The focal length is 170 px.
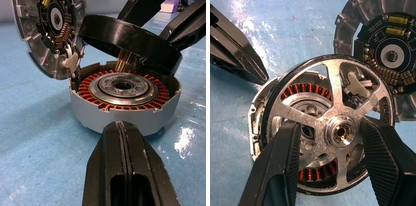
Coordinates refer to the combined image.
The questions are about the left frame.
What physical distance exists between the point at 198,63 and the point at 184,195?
10.28 inches

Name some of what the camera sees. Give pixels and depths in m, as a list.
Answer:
- motor housing (95, 115): 0.118 m

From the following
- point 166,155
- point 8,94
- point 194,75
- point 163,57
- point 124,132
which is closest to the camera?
point 124,132

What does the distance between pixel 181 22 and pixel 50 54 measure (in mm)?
91

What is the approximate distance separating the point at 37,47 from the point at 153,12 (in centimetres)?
10.3

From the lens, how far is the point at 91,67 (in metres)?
0.173

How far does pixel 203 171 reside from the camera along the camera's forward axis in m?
0.117

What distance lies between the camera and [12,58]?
27.0cm

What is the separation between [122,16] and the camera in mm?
142

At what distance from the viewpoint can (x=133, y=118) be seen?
111mm

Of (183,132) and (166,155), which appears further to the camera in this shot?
(183,132)

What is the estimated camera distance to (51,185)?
0.102 metres

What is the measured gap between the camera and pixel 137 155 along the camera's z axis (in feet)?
0.215

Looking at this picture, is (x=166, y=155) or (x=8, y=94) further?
(x=8, y=94)

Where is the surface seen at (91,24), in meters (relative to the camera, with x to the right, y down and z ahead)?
(-0.008, -0.052, 0.111)

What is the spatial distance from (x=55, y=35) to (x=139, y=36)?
0.224 feet

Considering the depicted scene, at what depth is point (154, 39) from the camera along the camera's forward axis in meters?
0.098

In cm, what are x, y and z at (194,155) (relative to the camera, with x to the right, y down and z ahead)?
(7.1, 4.1, 12.8)
